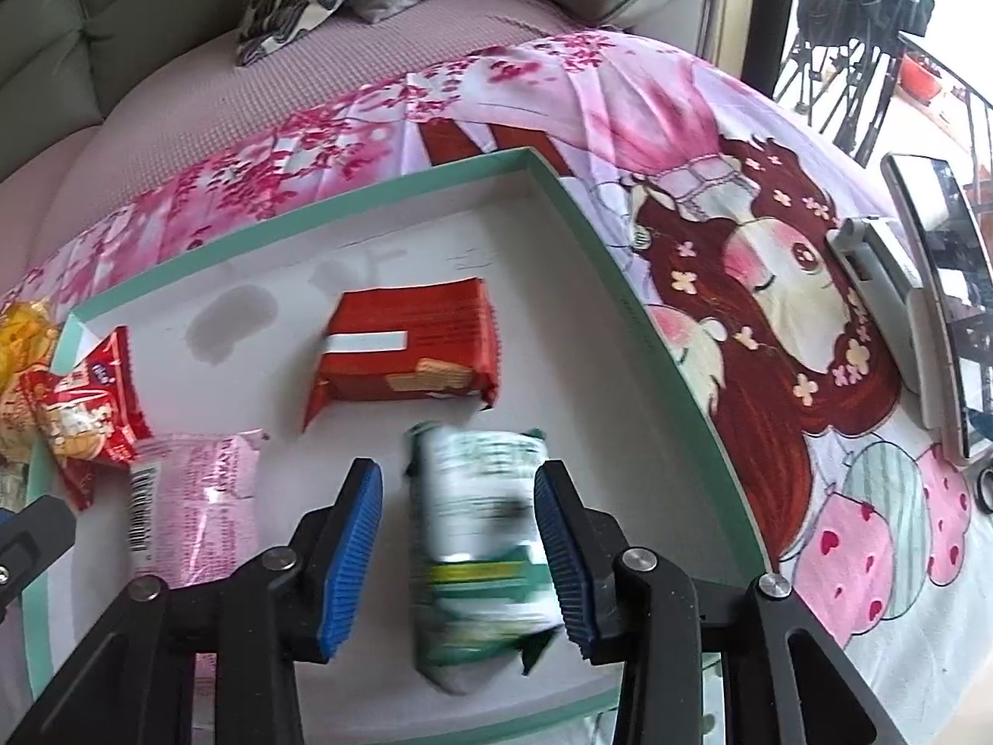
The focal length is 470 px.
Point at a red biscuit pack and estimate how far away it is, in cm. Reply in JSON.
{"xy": [396, 342], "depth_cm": 16.8}
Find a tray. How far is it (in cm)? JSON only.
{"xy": [227, 322], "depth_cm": 22.3}
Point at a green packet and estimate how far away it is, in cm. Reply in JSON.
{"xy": [484, 605], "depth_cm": 11.1}
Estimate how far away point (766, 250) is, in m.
0.197
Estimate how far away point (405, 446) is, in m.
0.173
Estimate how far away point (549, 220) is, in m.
0.219
